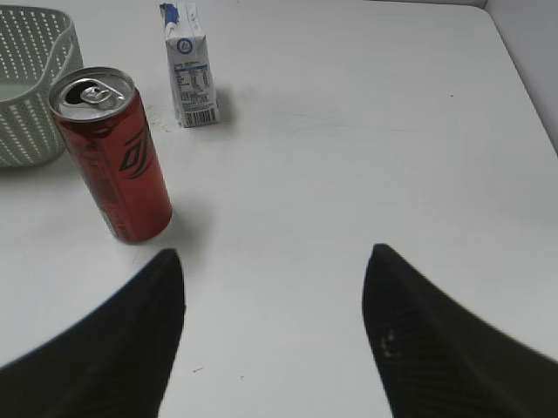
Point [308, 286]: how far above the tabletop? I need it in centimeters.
Its height is 0.0 cm.

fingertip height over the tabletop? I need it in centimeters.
The tips are 20.1 cm up.

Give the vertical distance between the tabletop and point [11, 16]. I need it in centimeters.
It's 8.2 cm up.

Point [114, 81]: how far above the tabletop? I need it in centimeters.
It's 13.9 cm up.

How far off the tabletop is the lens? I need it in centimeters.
The camera is at 31.1 cm.

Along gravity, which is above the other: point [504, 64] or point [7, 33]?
Point [7, 33] is higher.

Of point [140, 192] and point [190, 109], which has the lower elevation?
Point [190, 109] is lower.

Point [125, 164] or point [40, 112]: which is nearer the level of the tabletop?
Point [40, 112] is lower.

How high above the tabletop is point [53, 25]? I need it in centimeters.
Its height is 7.8 cm.

